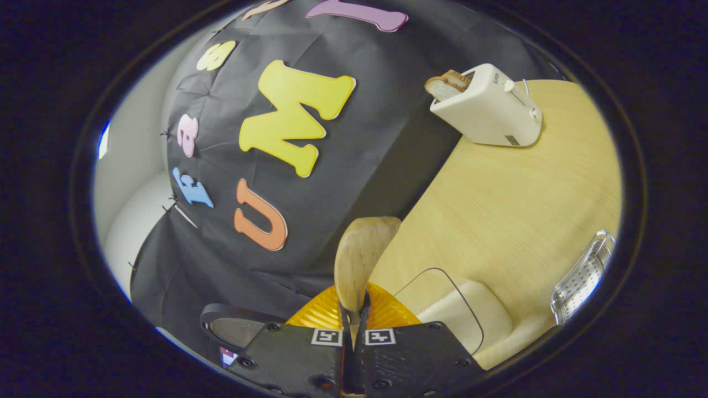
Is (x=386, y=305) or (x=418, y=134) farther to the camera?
(x=418, y=134)

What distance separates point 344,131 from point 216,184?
24.36 inches

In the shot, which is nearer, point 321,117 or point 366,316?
point 366,316

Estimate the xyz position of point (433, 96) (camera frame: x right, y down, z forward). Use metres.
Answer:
(0.189, -0.310, 0.303)

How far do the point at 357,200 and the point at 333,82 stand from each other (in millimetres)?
406

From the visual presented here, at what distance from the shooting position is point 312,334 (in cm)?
6.5

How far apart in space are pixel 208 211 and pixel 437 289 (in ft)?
3.366

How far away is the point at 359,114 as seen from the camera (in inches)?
15.99

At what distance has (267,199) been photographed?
2.060 ft

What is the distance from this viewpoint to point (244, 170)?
1.880 ft

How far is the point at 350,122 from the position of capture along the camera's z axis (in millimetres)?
425

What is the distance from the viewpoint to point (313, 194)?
581 mm

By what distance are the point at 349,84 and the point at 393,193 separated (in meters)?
0.385

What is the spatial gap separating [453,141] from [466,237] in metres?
0.324

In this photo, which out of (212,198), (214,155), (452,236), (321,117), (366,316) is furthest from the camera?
(212,198)

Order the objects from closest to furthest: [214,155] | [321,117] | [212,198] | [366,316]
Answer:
1. [366,316]
2. [321,117]
3. [214,155]
4. [212,198]

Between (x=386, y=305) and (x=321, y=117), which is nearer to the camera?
(x=386, y=305)

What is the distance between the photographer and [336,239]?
2.225 ft

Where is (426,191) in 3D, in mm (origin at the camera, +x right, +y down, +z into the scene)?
(237, -85, 541)

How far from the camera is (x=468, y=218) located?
33.2 centimetres

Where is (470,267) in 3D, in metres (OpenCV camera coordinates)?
(0.214, 0.108, 0.264)

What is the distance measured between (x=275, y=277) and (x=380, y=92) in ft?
3.470

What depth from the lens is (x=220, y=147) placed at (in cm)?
52.2
